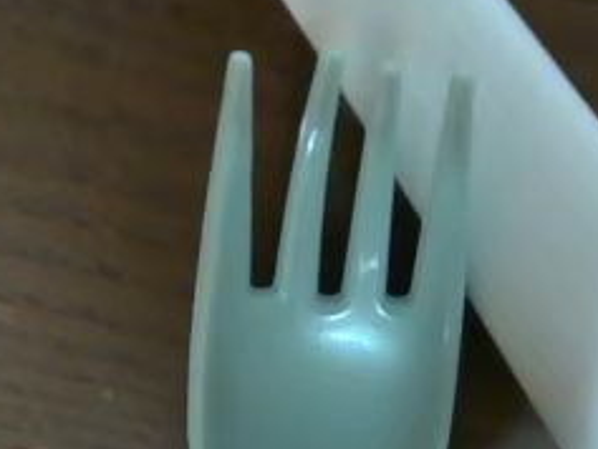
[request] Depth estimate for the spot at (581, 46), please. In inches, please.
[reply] 2.9 inches.
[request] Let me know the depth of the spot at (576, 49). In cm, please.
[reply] 7.3 centimeters.
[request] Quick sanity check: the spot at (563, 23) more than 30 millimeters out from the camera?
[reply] Yes.
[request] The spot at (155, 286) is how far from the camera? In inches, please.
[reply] 3.2 inches.
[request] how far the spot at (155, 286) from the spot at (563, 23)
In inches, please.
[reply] 1.7 inches.
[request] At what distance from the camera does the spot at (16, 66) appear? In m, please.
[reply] 0.074 meters.
